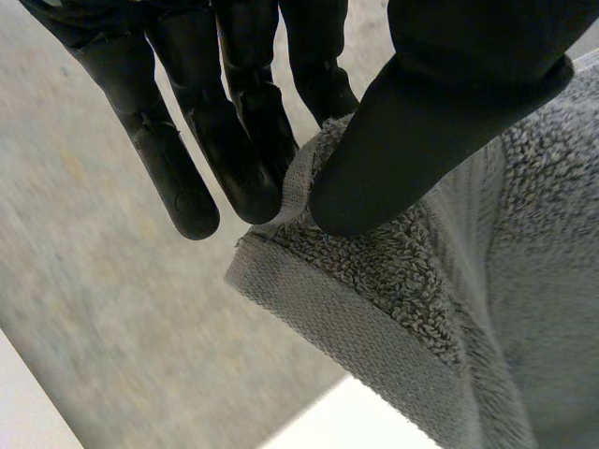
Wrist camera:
<question>Compute the depth of the spot at pixel (165, 218) in camera coordinates. Answer in a sentence.</question>
<answer>The camera sees the spot at pixel (165, 218) at a depth of 65.3 cm.</answer>
<question>how far is the spot at pixel (51, 93) from the spot at pixel (176, 275) in real life
Answer in a sentence.</question>
<answer>As the crow flies, the spot at pixel (176, 275) to the spot at pixel (51, 93) is 38.1 cm.</answer>
<question>Could you estimate how far the spot at pixel (108, 272) is from the camera? Answer in a sentence.</question>
<answer>The estimated depth of the spot at pixel (108, 272) from the camera is 62.4 cm.</answer>
